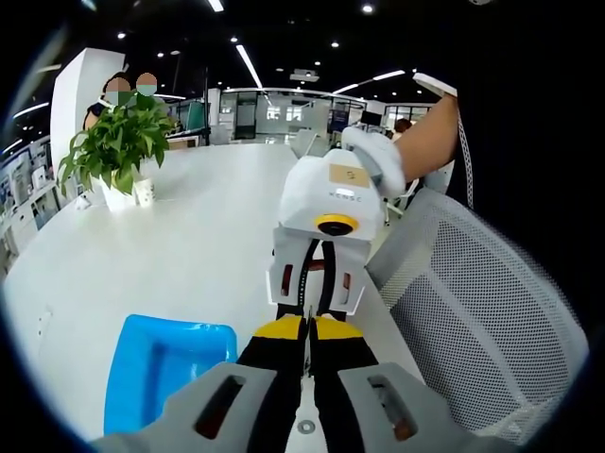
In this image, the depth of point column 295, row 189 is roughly 12.2 centimetres.
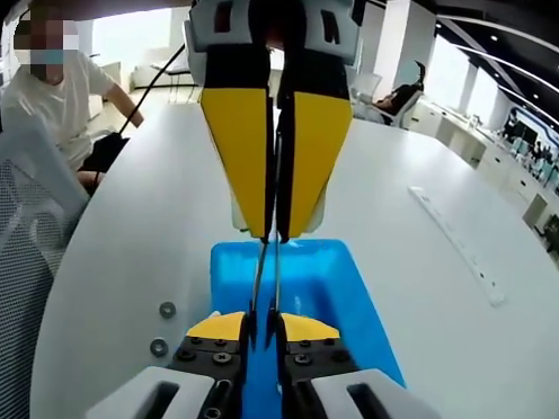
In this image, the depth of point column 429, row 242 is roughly 32.4 centimetres.
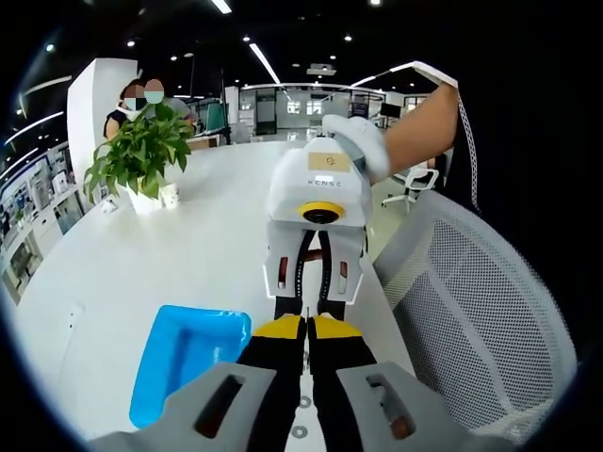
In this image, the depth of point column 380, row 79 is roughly 409.7 centimetres.
